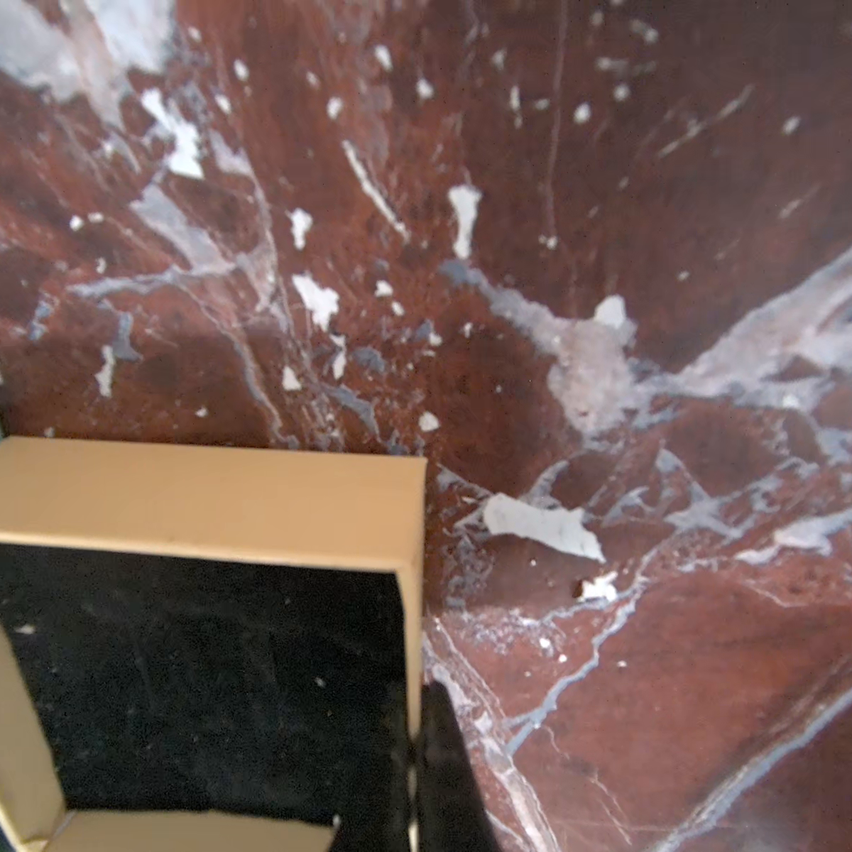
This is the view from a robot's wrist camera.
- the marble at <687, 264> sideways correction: Right 45mm
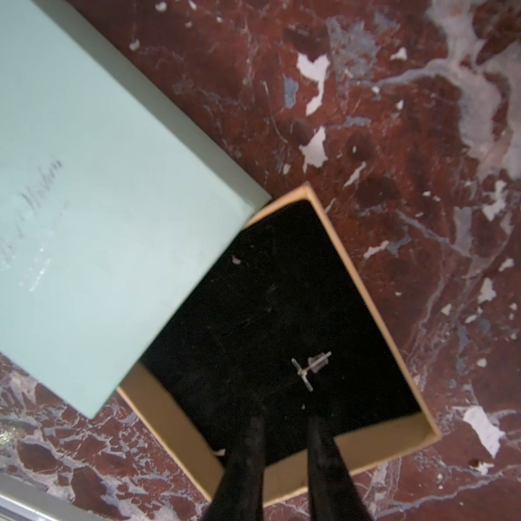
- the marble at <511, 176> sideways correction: Right 78mm
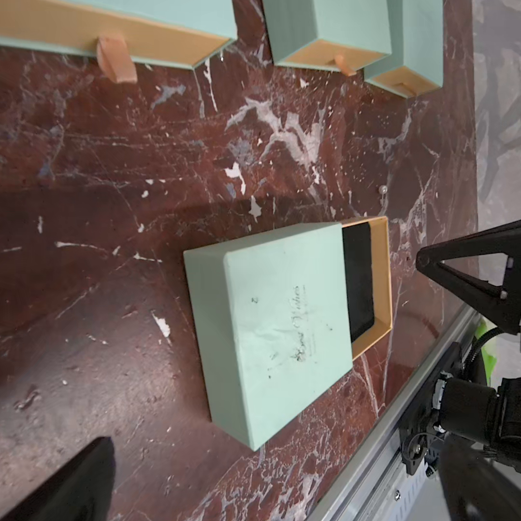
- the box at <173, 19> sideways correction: Left 37mm
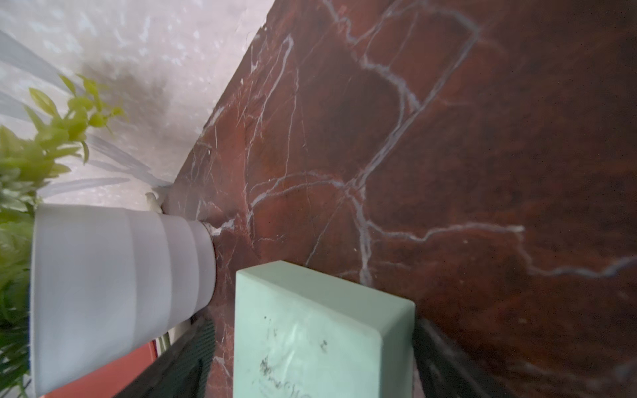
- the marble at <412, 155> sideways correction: Right 45mm
